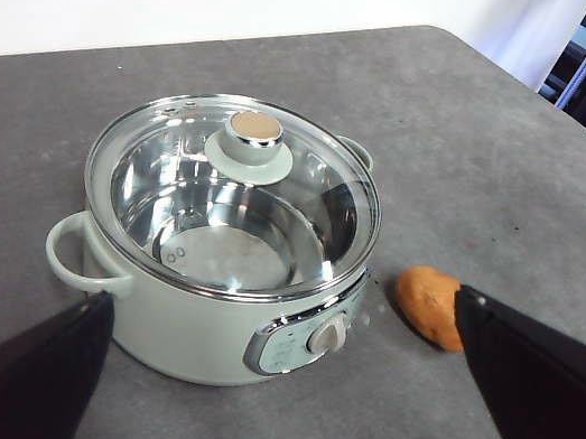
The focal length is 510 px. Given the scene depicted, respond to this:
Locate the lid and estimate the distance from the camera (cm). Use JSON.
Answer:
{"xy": [233, 195], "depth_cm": 52.6}

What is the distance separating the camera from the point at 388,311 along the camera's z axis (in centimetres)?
53.7

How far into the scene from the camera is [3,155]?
22.42 inches

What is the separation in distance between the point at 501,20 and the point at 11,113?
3.749ft

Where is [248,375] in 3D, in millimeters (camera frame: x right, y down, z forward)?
(-35, 120, 397)

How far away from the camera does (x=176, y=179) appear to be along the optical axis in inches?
19.15

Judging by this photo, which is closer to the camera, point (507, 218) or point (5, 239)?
point (5, 239)

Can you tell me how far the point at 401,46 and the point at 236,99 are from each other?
623mm

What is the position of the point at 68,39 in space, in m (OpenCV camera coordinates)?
(-0.333, -0.267, 0.746)

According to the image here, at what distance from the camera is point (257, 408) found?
43.4 cm

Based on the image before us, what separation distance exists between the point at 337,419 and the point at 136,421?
0.546ft

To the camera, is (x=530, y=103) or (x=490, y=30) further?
(x=490, y=30)

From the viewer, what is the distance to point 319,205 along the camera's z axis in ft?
1.65

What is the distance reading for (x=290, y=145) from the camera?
0.49 meters

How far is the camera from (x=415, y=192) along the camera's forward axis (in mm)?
687

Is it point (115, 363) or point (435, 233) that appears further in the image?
point (435, 233)

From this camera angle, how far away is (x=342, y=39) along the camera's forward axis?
97.1 cm

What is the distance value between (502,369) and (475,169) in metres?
0.69
